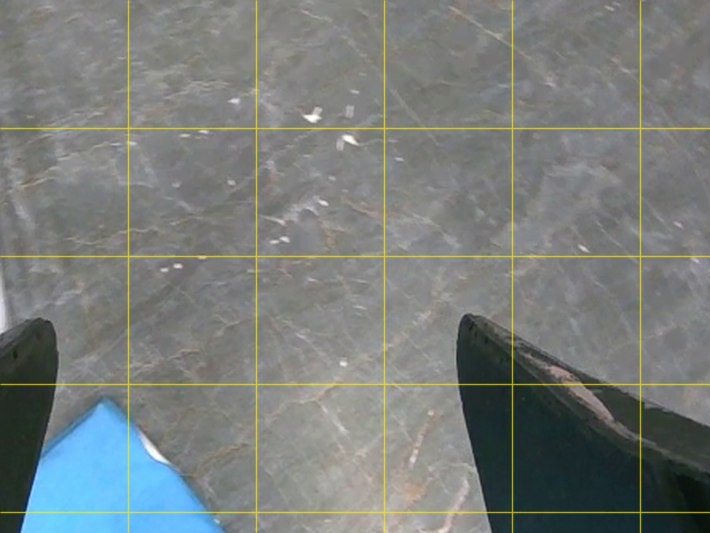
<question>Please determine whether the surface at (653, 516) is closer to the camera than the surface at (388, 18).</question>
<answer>Yep.</answer>
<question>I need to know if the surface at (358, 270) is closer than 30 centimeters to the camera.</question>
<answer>Nope.</answer>
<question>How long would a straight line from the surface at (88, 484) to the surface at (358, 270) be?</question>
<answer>Roughly 17.9 centimeters.</answer>
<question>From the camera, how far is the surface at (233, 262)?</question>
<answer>Roughly 36.9 centimeters.</answer>
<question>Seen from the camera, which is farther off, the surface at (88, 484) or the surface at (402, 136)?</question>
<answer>The surface at (402, 136).</answer>
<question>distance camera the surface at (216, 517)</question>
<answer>Roughly 34.4 centimeters.</answer>
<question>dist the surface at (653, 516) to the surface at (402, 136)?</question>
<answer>Roughly 35.1 centimeters.</answer>
